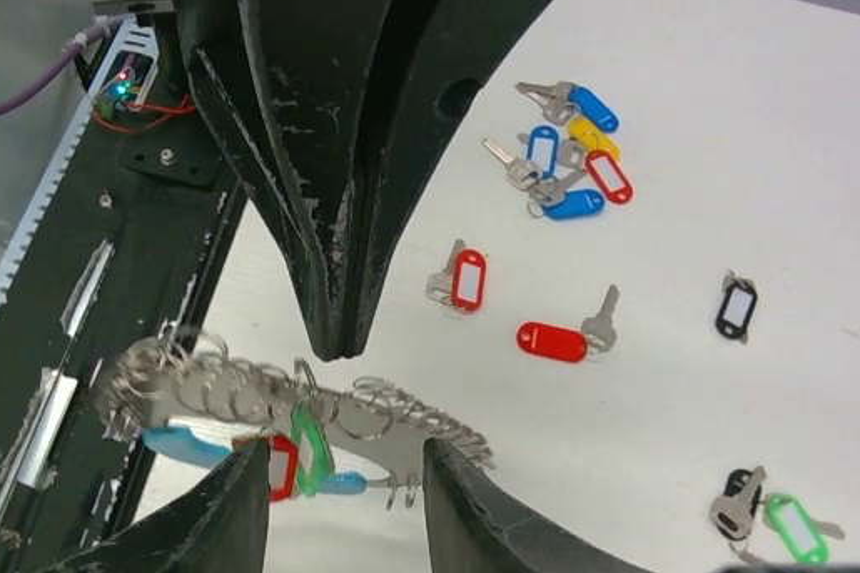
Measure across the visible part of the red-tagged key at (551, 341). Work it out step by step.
True size ≈ 4.7 cm
Edge pixels: (518, 334), (587, 350)
Apparent size = √((587 − 518)² + (350 − 334)²) = 71 px
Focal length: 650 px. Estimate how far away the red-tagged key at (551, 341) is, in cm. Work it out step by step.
Distance from the camera = focal length × true size / apparent size = 650 × 4.7 / 71 = 43.0 cm
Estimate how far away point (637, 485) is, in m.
0.41
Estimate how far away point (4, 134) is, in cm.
46.6
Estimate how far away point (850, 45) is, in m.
0.57
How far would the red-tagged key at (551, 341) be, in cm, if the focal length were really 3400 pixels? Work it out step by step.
Distance from the camera = focal length × true size / apparent size = 3400 × 4.7 / 71 = 225.1 cm
